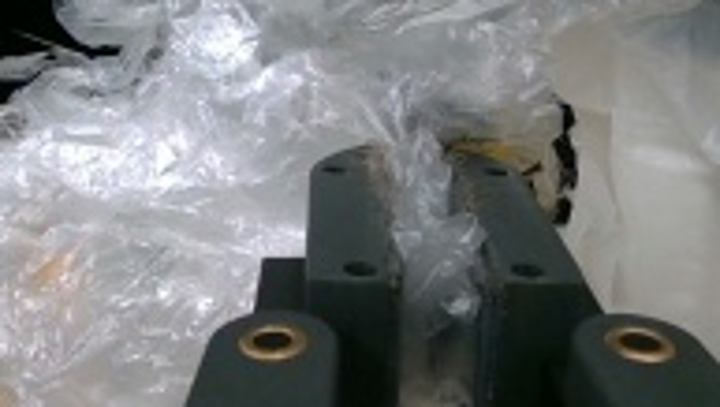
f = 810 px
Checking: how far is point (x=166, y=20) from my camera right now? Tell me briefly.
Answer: Looking through the camera, point (x=166, y=20) is about 17.8 centimeters away.
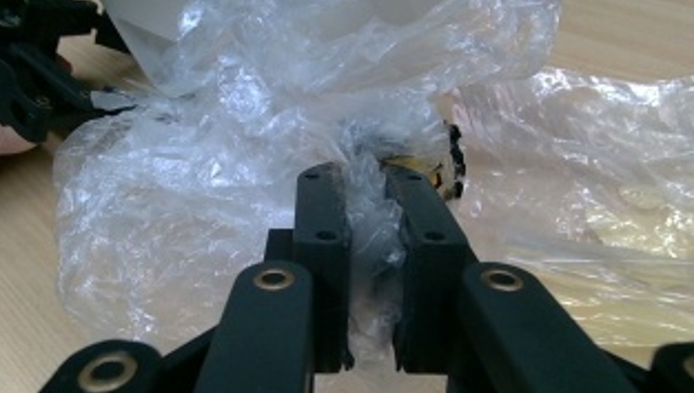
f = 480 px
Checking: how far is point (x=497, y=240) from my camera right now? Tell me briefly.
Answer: Looking through the camera, point (x=497, y=240) is about 20.6 centimeters away.
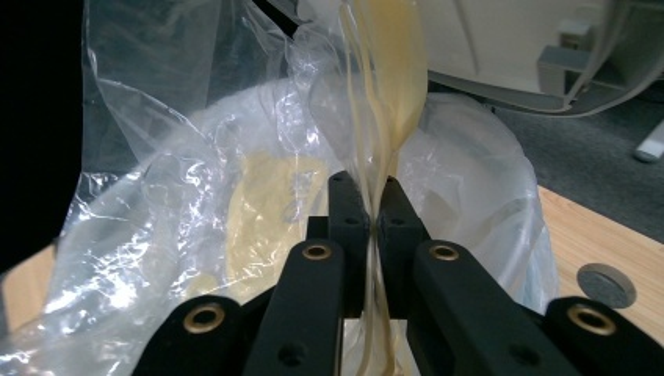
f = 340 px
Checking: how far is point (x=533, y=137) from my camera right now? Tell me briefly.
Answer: Looking through the camera, point (x=533, y=137) is about 133.4 centimeters away.
